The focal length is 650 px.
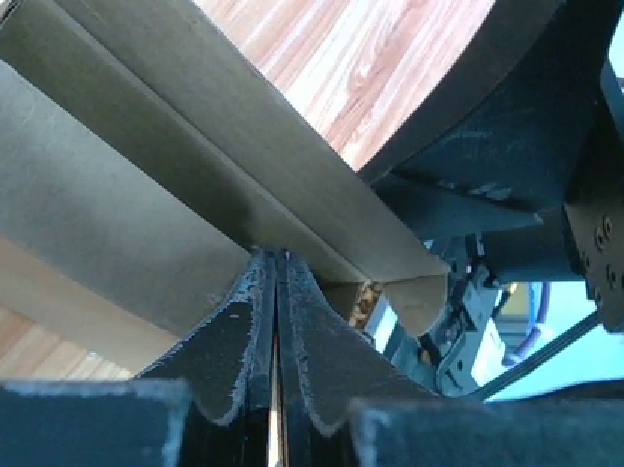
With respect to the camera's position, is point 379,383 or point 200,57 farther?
point 200,57

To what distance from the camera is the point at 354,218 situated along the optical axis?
15.1 cm

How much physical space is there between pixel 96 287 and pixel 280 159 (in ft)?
0.14

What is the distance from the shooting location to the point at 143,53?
0.365 ft

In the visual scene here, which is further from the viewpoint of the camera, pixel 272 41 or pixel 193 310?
pixel 272 41

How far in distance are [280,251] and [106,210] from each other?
45 mm

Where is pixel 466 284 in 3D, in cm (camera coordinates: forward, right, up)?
(39.9, 9.3, -3.0)

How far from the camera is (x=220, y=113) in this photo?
123 millimetres

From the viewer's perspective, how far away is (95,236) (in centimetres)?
11.9

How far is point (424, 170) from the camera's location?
153 mm

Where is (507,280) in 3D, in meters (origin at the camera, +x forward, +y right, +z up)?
(0.415, 0.121, -0.028)

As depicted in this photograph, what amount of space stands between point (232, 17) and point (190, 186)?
6.28 inches

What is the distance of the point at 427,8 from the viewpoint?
411 mm

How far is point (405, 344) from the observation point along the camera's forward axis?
359mm

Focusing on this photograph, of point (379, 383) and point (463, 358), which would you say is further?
point (463, 358)

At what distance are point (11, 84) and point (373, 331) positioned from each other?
0.852ft

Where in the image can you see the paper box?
[84,168]

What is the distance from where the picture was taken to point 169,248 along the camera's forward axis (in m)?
0.13
